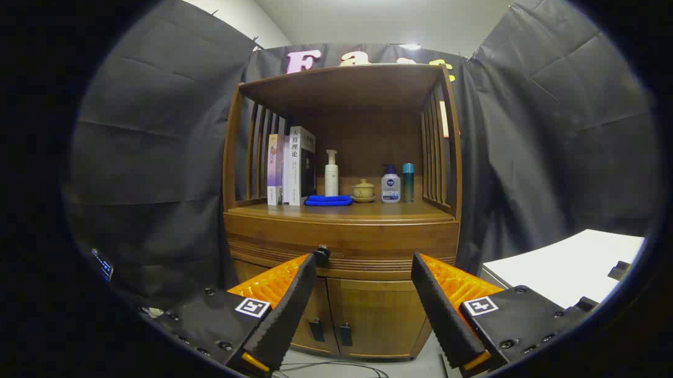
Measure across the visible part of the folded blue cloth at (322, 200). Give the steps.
Actual size ~ 14.3 cm
Opposite edges: (304, 201), (351, 200)
Apparent size = sqrt((351 - 304)**2 + (201 - 200)**2) = 47 px
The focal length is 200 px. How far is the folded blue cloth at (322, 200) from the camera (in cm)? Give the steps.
Depth = focal length * actual size / apparent size = 200 * 14.3 / 47 = 60.9 cm
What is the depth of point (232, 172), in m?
0.448
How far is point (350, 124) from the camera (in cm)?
76.5
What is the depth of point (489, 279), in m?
0.327
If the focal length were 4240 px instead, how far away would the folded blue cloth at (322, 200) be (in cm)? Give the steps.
Depth = focal length * actual size / apparent size = 4240 * 14.3 / 47 = 1290.0 cm
